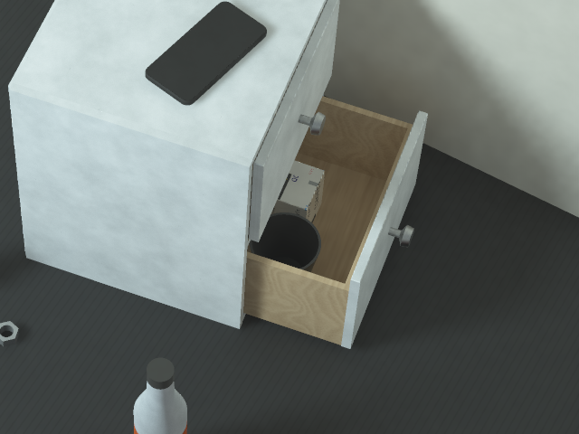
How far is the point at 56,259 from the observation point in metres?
2.59

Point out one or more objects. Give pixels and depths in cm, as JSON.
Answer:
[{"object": "phone", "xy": [205, 52], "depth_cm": 235.1}]

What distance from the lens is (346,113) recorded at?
2.60 meters

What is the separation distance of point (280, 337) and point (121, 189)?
0.30 m

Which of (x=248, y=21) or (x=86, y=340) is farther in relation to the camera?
(x=86, y=340)

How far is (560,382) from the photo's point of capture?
2550 mm

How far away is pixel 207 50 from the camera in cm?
235.4

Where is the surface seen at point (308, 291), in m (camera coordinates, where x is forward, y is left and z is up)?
(2.477, -0.023, -0.088)

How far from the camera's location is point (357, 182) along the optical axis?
8.797 feet

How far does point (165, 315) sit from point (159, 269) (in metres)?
0.08

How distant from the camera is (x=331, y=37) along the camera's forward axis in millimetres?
2470

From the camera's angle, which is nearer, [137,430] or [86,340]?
[137,430]

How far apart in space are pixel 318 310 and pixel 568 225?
37.8 cm

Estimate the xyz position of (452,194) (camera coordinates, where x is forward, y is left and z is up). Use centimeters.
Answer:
(269.4, -21.0, 2.8)

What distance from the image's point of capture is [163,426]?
2.32 m

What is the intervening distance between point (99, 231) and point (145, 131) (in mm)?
239

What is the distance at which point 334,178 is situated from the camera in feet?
8.80
